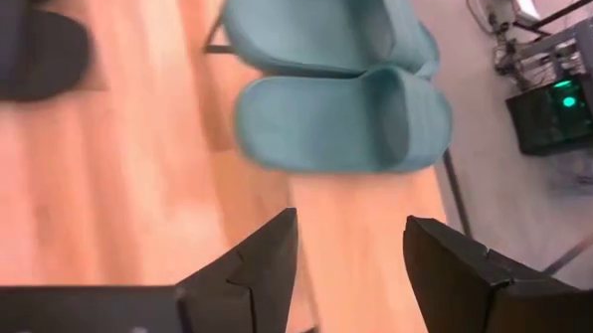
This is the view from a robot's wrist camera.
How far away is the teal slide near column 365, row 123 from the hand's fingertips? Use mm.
Estimated at 219 millimeters.
